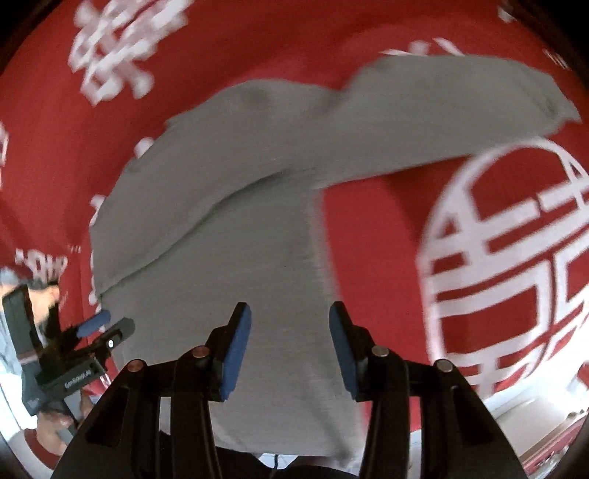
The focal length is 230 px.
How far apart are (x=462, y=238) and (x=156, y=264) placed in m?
0.34

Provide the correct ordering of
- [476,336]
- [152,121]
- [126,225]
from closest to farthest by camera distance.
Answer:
[476,336]
[152,121]
[126,225]

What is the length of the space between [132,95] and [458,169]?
0.38 metres

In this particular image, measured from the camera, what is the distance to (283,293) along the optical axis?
0.624ft

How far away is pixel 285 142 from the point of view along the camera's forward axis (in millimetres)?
206

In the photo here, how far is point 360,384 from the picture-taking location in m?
0.07

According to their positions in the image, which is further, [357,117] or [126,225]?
[126,225]

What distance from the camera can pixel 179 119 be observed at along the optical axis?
0.838 feet

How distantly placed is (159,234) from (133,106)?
0.18m

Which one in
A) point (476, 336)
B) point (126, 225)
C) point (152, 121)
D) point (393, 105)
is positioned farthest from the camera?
point (126, 225)

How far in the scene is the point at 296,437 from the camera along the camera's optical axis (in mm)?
178

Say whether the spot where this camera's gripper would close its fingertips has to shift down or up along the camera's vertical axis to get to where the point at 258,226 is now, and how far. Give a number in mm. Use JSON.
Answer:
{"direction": "up", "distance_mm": 58}

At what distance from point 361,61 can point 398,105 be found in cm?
9.3

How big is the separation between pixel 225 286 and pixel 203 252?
46mm

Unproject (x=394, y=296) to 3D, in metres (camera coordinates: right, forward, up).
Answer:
(0.088, 0.180, -0.039)

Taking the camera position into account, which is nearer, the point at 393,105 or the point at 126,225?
the point at 393,105

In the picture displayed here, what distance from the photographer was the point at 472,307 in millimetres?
147

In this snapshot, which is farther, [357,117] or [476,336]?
[357,117]

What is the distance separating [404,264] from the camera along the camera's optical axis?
7.13 inches

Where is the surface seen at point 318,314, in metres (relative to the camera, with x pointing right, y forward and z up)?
(0.021, 0.181, -0.052)

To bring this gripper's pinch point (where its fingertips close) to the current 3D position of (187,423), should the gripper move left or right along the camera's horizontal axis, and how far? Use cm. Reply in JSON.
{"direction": "left", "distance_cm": 2.9}

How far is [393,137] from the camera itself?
0.571 feet

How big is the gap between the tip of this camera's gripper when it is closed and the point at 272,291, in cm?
6.7

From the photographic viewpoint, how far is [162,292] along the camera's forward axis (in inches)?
9.72

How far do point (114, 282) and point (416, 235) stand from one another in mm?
438

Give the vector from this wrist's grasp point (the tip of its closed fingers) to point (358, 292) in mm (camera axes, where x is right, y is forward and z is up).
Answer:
(55, 58, 1)

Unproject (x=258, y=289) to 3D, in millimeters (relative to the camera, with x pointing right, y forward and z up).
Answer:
(-30, 198, -34)
